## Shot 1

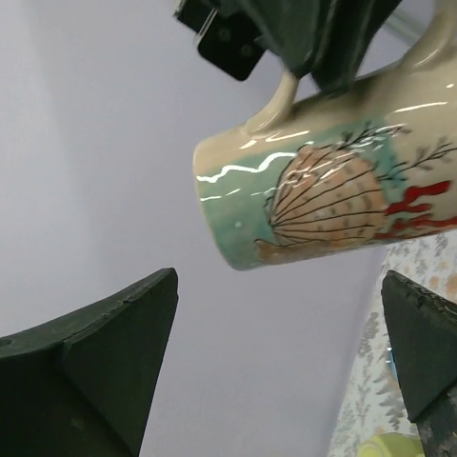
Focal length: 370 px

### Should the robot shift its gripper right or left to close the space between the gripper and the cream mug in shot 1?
right

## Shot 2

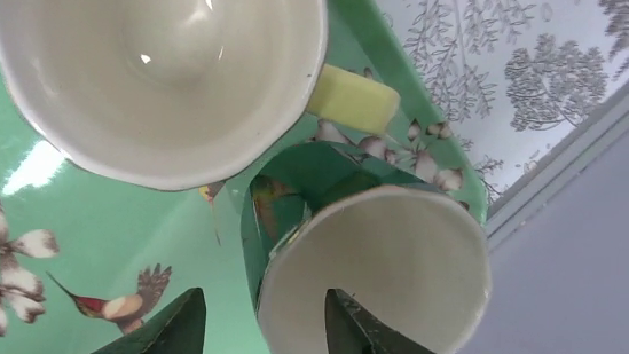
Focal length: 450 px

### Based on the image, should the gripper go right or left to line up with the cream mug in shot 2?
left

